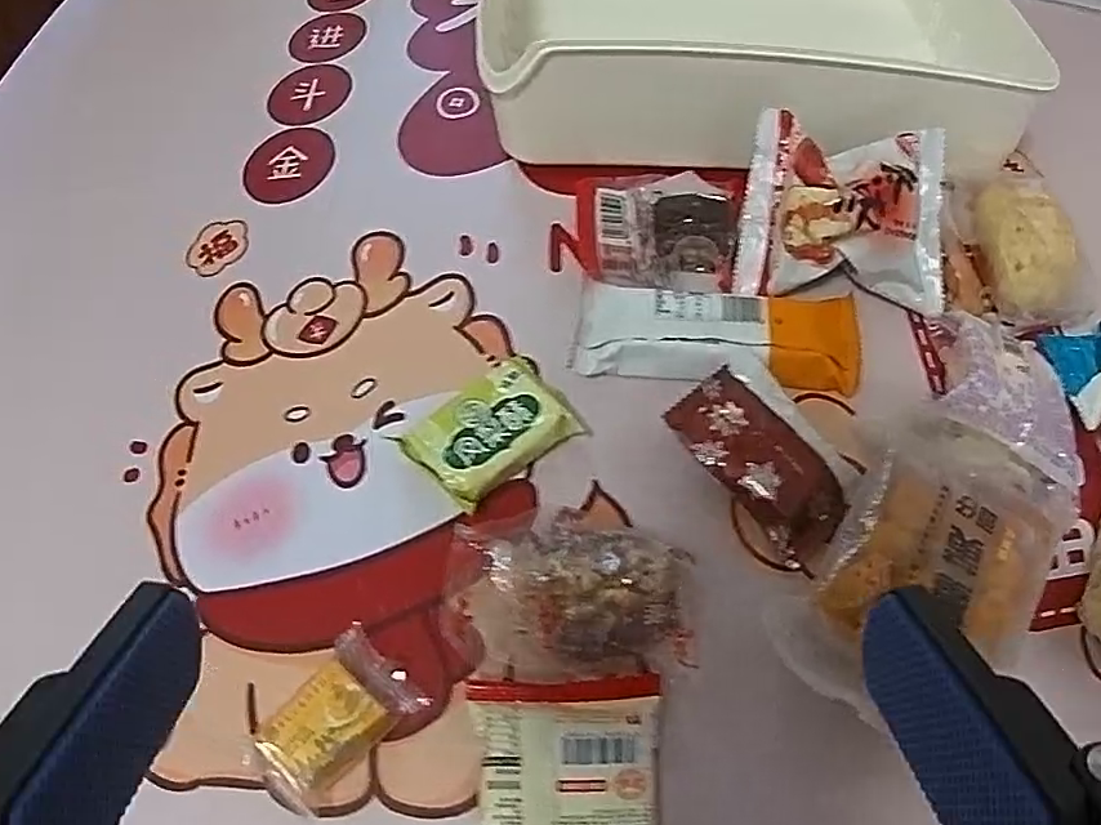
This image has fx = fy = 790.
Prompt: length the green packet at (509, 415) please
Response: 0.059 m.

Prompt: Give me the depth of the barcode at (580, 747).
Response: 0.248 m.

